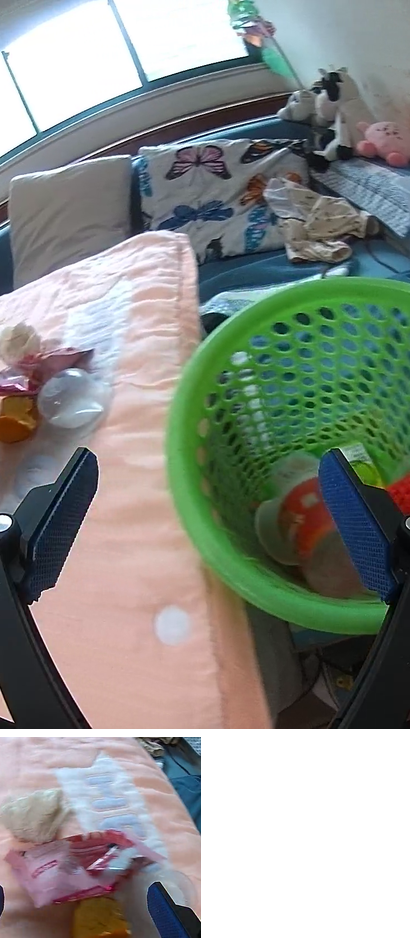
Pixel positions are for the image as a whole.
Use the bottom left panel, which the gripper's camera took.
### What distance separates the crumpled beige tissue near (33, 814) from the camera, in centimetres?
Around 18 centimetres.

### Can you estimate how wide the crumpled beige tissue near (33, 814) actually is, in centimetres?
My estimate is 4 centimetres.

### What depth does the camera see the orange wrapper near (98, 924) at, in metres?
Maybe 0.15 metres.

